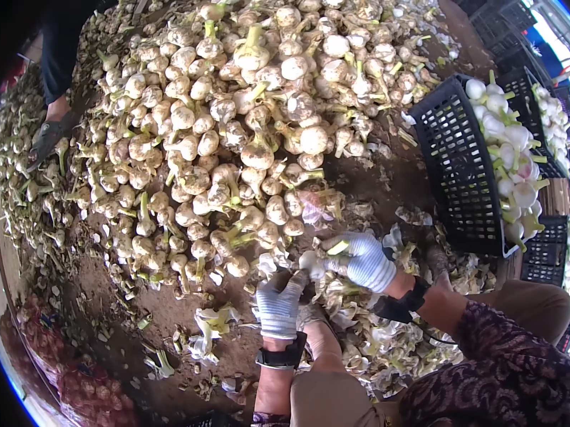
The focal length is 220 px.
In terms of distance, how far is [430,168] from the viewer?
1.686 ft

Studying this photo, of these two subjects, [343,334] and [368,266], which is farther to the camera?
[343,334]

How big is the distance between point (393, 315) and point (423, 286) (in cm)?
8.2

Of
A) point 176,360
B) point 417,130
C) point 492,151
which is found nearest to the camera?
point 492,151

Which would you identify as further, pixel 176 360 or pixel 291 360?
pixel 176 360

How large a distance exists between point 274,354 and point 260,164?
0.325 meters

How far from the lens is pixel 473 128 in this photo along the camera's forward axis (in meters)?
0.313

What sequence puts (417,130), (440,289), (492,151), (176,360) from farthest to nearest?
(417,130) > (176,360) > (492,151) > (440,289)

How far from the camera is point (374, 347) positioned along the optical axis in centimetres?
41.0

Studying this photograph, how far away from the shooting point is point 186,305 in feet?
1.542

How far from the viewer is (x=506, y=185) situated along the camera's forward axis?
0.299 m

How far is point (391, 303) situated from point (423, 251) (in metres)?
0.289

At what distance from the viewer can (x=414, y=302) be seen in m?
0.272

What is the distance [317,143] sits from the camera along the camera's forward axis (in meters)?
0.413

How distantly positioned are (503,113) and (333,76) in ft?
1.292

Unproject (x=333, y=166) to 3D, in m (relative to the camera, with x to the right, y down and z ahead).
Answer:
(0.115, -0.112, 0.508)

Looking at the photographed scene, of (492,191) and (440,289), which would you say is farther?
(492,191)

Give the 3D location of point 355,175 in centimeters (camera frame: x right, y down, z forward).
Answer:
(17.2, -9.4, 51.4)

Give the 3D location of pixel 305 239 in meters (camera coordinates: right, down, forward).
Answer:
(0.048, 0.061, 0.505)

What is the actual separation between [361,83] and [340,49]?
0.093 meters

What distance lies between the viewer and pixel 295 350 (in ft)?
0.980

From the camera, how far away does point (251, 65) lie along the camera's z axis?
0.347 metres

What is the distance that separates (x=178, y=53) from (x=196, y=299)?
1.822ft
